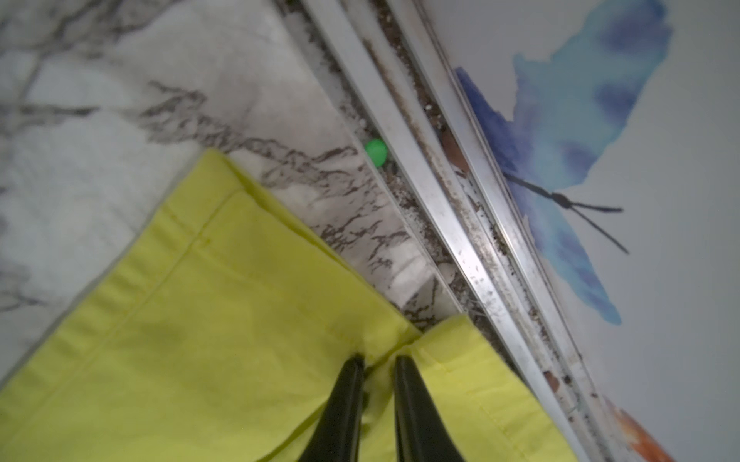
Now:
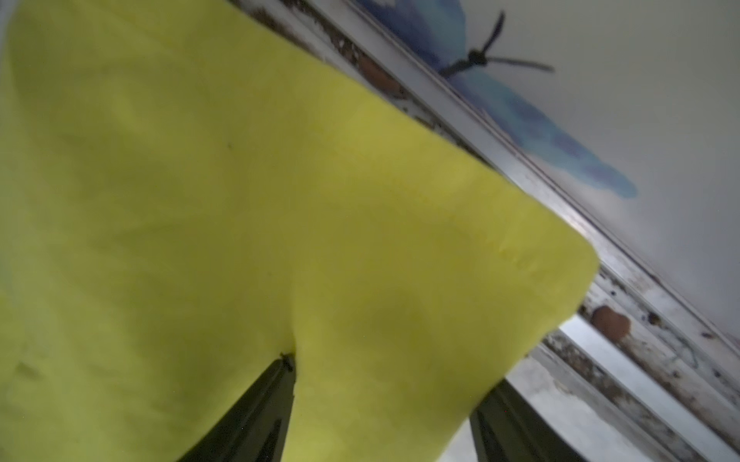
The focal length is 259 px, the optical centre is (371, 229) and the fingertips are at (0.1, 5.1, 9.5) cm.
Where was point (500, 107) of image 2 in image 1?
[547, 230]
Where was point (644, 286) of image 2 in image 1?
[573, 360]
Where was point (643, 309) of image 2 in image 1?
[563, 372]
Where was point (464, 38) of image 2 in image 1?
[564, 187]
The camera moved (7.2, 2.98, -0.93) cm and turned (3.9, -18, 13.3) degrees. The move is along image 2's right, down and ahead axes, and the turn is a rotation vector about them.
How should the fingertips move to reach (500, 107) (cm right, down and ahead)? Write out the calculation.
Match in image 1: (547, 230)
Lens distortion: small
With the camera's turn undone = (547, 230) rotated by (-3.9, 18, -13.3) degrees = (698, 185)
Parallax in x = 698 - 500 = 198 px
Pixels from centre = 698 - 371 = 327 px
Depth = (focal length * move right - pixels from centre * move ahead) / parallax = (259 * 7.2 - 327 * (-0.93)) / 198 = (1864.8 - (-304.11)) / 198 = 2168.91 / 198 = 11.0 cm
Right of the camera ~ 5.4 cm
Down from the camera ~ -4.8 cm
From the fingertips = (right, down, depth) - fingertips = (5.4, -4.8, 11.0) - (0.1, 5.1, 9.5) = (5.3, -9.9, 1.5) cm
Between the fingers? no
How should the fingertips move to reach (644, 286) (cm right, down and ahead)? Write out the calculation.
Match in image 1: (573, 360)
Lens distortion: small
With the camera's turn undone = (573, 360) rotated by (-3.9, 18, -13.3) degrees = (817, 360)
Parallax in x = 817 - 644 = 173 px
Pixels from centre = 817 - 371 = 446 px
Depth = (focal length * move right - pixels from centre * move ahead) / parallax = (259 * 7.2 - 446 * (-0.93)) / 173 = (1864.8 - (-414.78)) / 173 = 2279.58 / 173 = 13.2 cm
Right of the camera ~ 14.0 cm
Down from the camera ~ 2.7 cm
From the fingertips = (right, down, depth) - fingertips = (14.0, 2.7, 13.2) - (0.1, 5.1, 9.5) = (13.9, -2.4, 3.7) cm
Between the fingers? no
